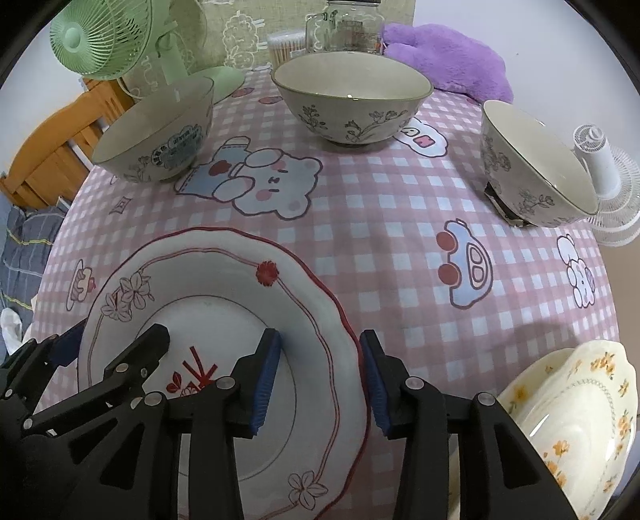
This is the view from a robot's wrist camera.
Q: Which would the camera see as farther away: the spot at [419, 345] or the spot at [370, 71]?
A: The spot at [370, 71].
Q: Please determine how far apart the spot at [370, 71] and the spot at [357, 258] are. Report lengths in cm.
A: Around 18.5 cm.
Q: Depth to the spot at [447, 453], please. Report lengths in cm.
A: Around 4.5 cm.
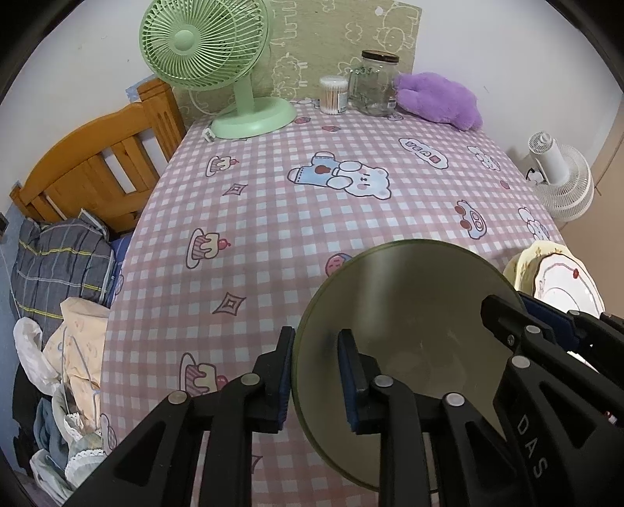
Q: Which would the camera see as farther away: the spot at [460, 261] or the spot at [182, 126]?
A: The spot at [182, 126].
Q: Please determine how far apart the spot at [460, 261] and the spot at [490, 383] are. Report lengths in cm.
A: Around 8.1 cm.
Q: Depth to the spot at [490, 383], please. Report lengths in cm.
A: Around 10.8 cm.
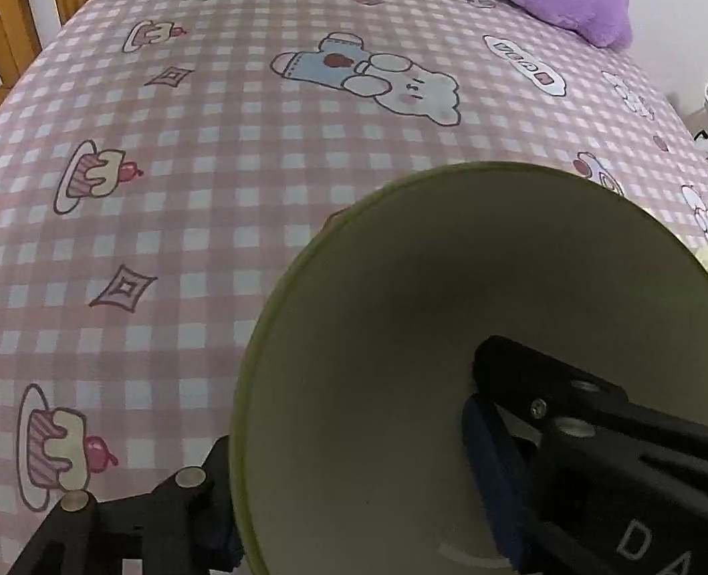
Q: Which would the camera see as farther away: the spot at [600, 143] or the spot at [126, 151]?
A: The spot at [600, 143].
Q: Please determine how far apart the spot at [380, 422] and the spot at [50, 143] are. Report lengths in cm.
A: Around 25.2 cm.
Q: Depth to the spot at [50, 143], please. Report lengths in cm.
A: Around 19.5 cm.
